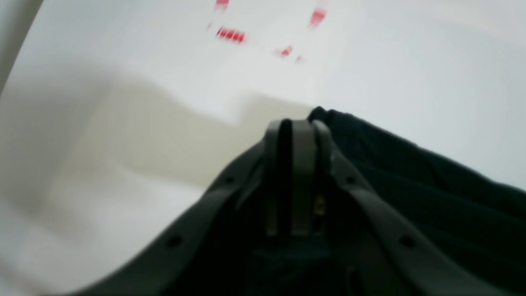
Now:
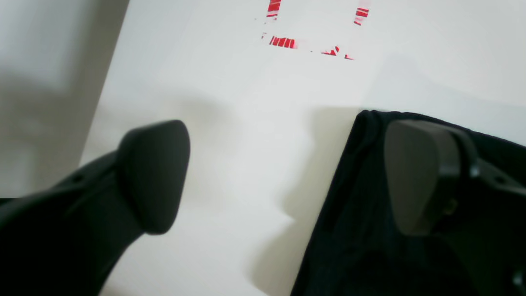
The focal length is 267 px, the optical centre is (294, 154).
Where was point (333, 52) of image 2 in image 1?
[285, 51]
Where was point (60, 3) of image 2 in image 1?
out of view
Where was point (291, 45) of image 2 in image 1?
[240, 39]
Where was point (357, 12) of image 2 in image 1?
[314, 13]
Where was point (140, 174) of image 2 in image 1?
on the gripper
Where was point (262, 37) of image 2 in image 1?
[209, 26]
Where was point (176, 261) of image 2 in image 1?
[81, 275]
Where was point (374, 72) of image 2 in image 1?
[326, 78]
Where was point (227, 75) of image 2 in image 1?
[164, 64]
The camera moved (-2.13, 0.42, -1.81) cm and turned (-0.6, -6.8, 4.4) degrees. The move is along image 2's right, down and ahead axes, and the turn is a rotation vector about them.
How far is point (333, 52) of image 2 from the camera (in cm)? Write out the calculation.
In image 1: (285, 51)
Lens distortion: small
Without the rotation = (285, 51) rotated by (0.6, 6.8, -4.4) degrees = (309, 47)
Parallax in x = 309 - 333 = -24 px
Pixels from centre = 309 - 294 = 15 px
Depth = (focal length * move right - pixels from centre * move ahead) / parallax = (267 * (-2.13) - 15 * (-1.81)) / (-24) = (-568.71 - (-27.15)) / (-24) = -541.56 / (-24) = 22.6 cm
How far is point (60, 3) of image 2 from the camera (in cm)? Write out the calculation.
In image 1: out of view, so can't triangulate
Estimated depth ≈ 32.1 cm
